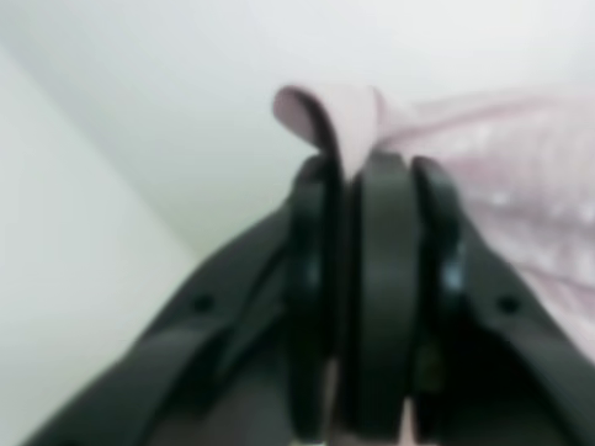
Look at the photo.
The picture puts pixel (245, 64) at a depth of 603 millimeters.
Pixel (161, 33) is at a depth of 593 millimeters.
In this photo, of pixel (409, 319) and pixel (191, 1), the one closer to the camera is pixel (409, 319).
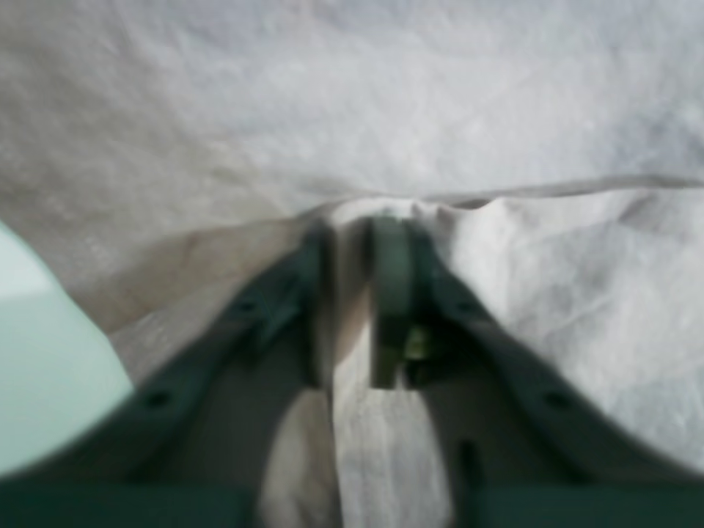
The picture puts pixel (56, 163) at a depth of 112 millimeters.
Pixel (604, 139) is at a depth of 120 millimeters.
